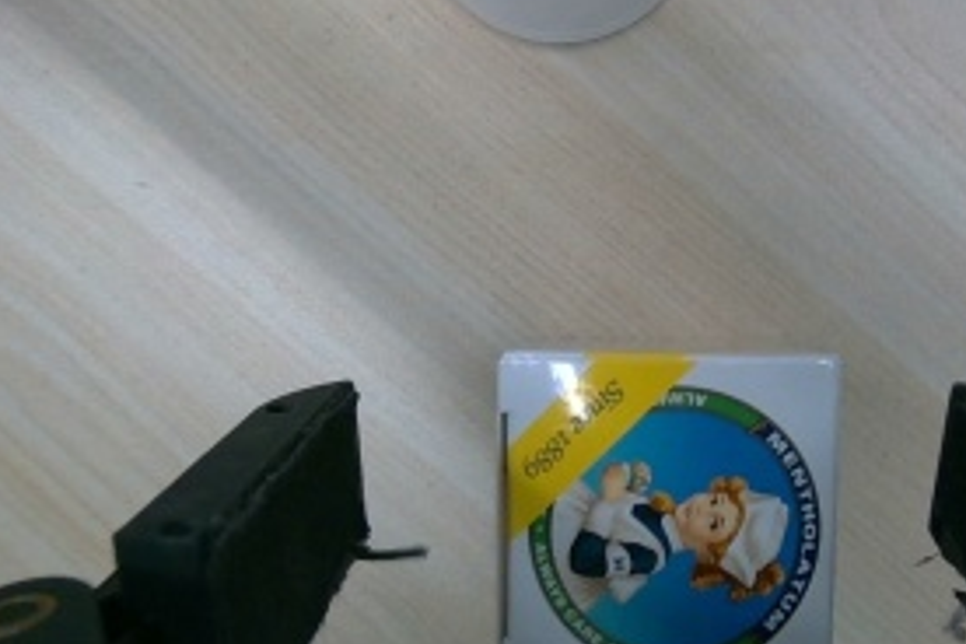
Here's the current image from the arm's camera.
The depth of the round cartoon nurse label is 99 millimetres.
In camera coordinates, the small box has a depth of 98 millimetres.
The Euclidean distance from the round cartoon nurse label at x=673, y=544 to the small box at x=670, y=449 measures 12 millimetres.
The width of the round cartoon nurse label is 38 millimetres.
